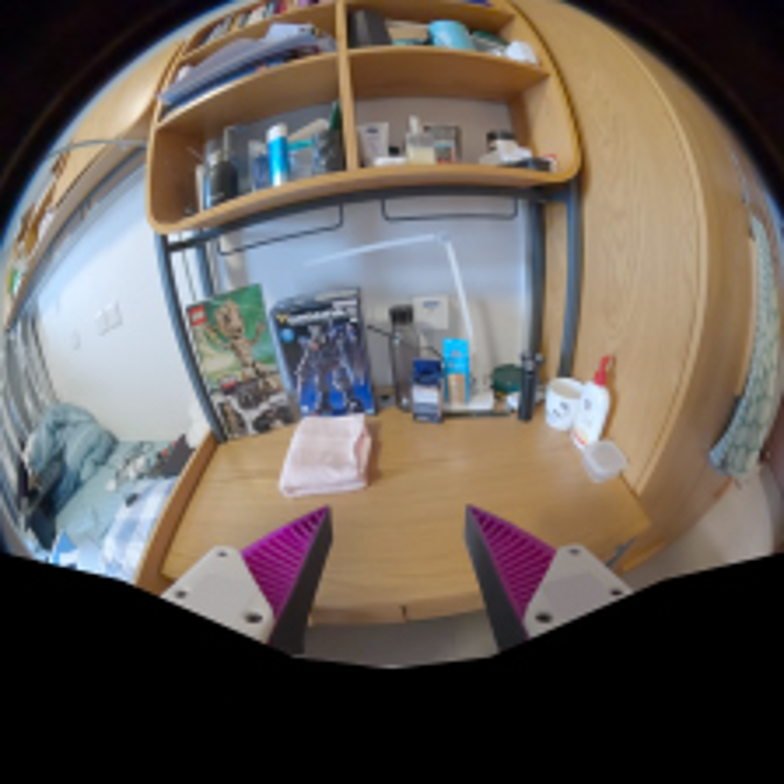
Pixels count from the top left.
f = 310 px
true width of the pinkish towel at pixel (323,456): 0.166 m.
